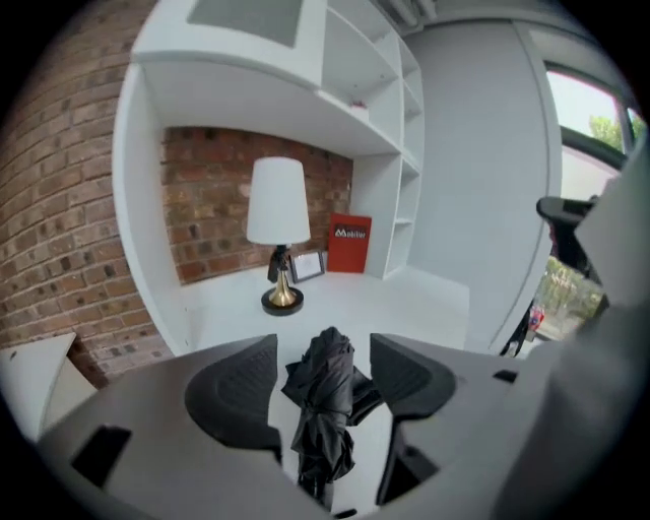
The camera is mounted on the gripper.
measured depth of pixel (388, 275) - 69 cm
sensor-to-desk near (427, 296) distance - 54 cm
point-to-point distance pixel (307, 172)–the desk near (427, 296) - 71 cm
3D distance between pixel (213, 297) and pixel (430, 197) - 102 cm
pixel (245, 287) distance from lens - 47 cm
